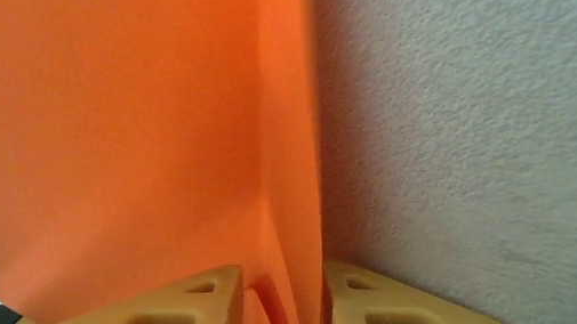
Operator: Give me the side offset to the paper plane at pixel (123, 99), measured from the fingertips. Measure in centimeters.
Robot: 3.5 cm to the left
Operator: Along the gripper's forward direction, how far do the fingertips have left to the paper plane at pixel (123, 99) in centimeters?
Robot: 2.2 cm
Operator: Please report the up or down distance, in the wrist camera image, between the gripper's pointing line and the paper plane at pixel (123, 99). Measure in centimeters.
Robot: 3.2 cm up
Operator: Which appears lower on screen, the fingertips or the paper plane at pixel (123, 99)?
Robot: the fingertips
